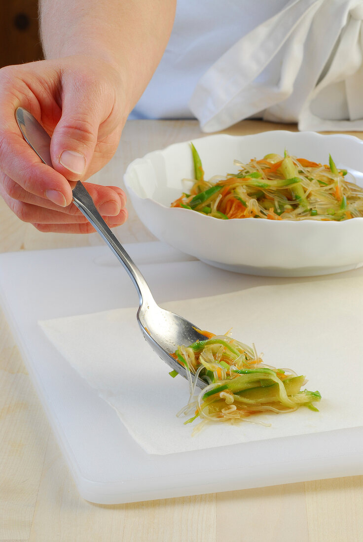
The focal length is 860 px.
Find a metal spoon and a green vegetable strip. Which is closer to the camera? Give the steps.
Metal spoon: at (147, 311), depth: about 46.3 cm
Green vegetable strip: at (290, 174), depth: about 57.5 cm
Compare the depths: 46.3 < 57.5
Answer: metal spoon
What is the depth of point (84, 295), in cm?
54.1
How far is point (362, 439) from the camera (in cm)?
40.0
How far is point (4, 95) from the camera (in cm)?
47.8
